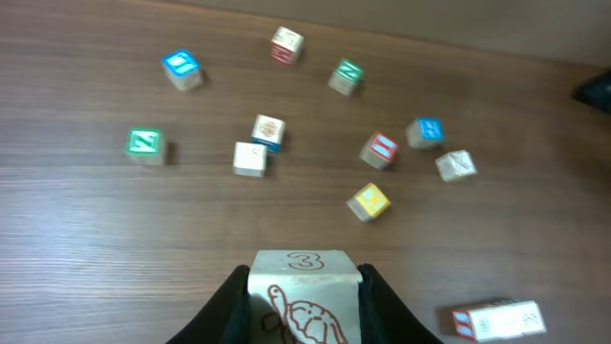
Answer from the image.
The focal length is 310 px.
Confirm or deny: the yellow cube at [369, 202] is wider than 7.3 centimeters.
no
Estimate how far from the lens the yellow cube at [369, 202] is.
35.2 centimeters
